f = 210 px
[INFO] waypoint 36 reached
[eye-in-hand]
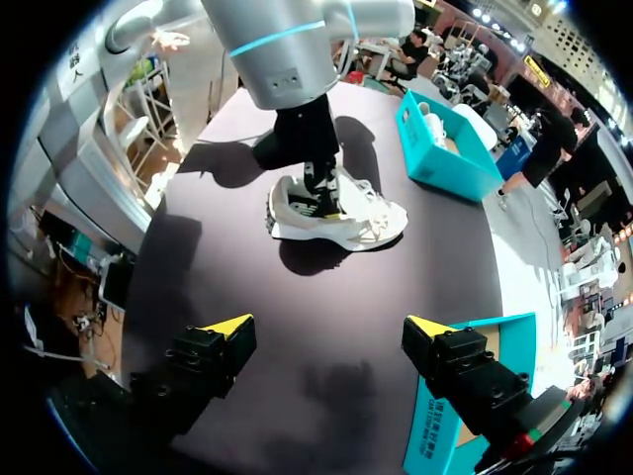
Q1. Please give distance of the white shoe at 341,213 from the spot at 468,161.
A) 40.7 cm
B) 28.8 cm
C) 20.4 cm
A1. A

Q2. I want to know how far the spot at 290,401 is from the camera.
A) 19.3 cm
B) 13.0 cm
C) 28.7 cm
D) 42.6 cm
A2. C

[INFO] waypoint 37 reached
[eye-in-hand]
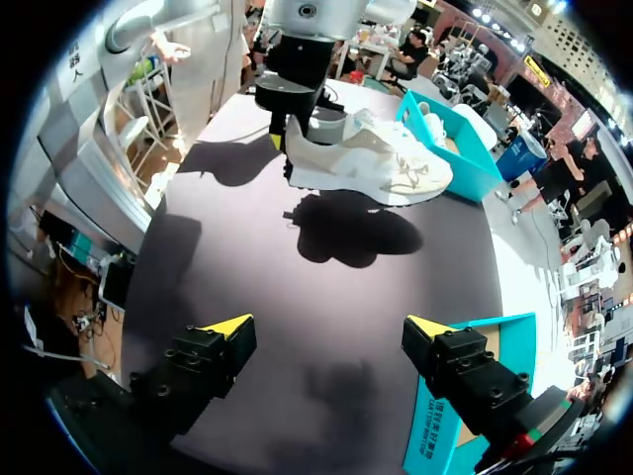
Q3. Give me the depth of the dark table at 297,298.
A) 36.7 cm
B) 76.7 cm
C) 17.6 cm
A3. A

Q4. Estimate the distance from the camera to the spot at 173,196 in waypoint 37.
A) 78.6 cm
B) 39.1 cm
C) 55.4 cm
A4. B

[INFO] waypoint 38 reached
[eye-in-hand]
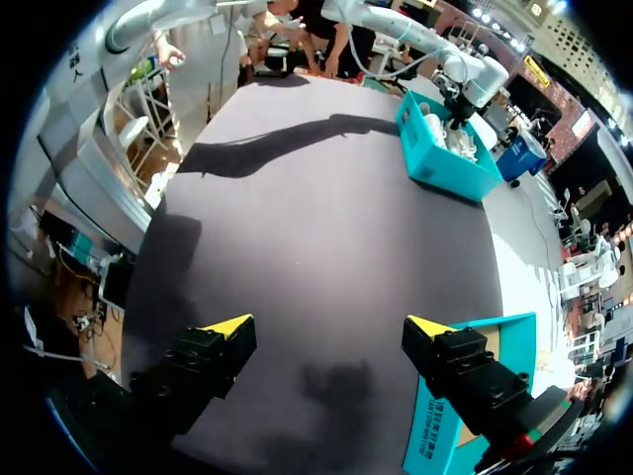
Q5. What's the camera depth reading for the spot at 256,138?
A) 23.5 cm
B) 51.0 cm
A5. B

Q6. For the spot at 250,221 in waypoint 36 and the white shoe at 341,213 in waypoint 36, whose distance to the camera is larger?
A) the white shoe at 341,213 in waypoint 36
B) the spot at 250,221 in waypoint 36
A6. B

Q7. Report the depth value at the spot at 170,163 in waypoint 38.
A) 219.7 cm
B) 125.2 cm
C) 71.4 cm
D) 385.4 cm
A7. B

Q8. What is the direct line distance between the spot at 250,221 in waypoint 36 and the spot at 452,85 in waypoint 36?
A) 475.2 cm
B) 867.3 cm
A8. A

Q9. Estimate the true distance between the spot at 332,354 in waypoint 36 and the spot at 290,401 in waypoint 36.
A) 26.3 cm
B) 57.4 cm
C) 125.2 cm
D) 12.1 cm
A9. D

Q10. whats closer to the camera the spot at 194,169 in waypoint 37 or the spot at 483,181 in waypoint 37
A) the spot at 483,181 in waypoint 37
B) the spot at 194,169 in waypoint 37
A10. B

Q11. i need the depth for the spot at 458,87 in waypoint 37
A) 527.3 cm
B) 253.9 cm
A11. B

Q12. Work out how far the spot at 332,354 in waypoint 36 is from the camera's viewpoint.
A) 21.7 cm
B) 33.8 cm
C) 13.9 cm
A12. B

